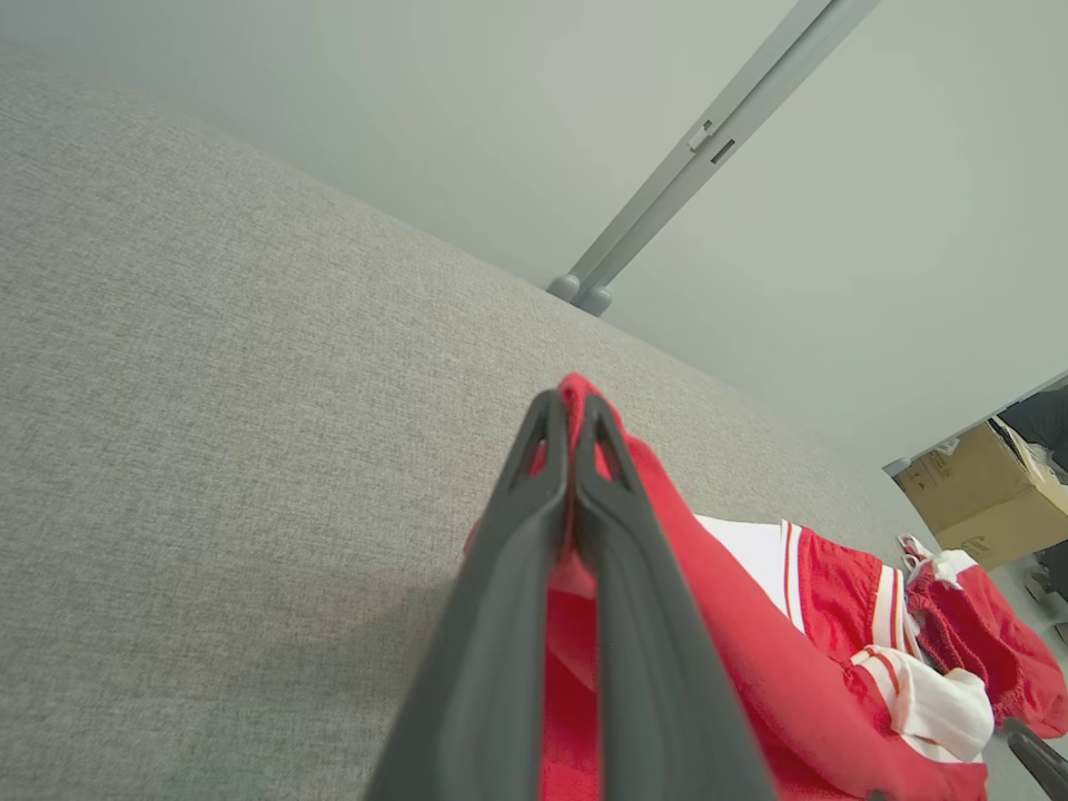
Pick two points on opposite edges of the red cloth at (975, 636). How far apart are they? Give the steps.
Physical size ≈ 16.2 cm
Endpoints: (921, 571), (1058, 736)
Size in the image = √((1058 − 921)² + (736 − 571)²) = 214 px
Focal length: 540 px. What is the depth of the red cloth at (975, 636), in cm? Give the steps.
Distance = focal length × physical size ÷ size in the image = 540 × 16.2 ÷ 214 = 40.9 cm
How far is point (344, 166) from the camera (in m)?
0.575
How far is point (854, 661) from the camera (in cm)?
29.8
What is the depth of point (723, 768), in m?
0.049
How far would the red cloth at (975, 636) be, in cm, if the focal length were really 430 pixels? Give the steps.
Distance = focal length × physical size ÷ size in the image = 430 × 16.2 ÷ 214 = 32.6 cm
